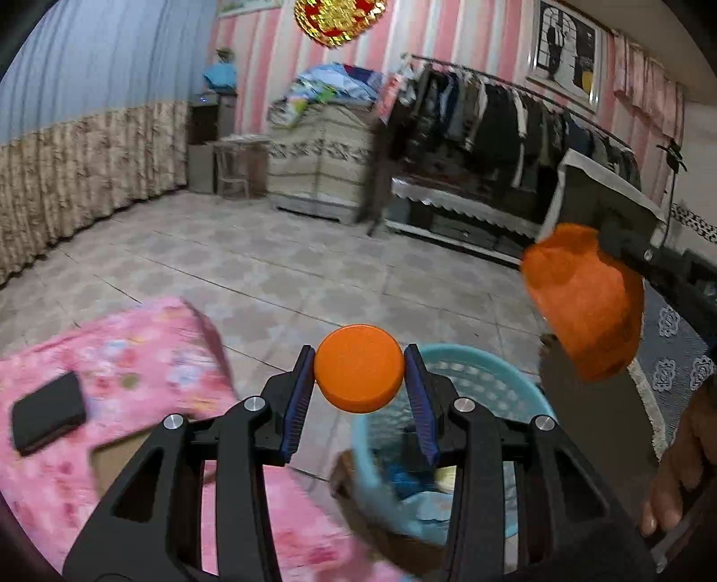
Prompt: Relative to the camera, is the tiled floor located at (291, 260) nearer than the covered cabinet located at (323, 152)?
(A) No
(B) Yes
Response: (B) Yes

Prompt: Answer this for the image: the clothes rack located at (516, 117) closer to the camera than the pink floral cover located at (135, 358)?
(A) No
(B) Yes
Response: (A) No

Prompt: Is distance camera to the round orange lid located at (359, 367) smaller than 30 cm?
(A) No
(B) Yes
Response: (B) Yes

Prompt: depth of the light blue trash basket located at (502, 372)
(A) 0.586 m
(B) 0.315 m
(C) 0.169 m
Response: (B) 0.315 m

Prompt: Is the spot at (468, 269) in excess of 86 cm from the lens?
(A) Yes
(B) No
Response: (A) Yes

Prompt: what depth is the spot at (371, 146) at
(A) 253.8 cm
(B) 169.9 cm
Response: (B) 169.9 cm

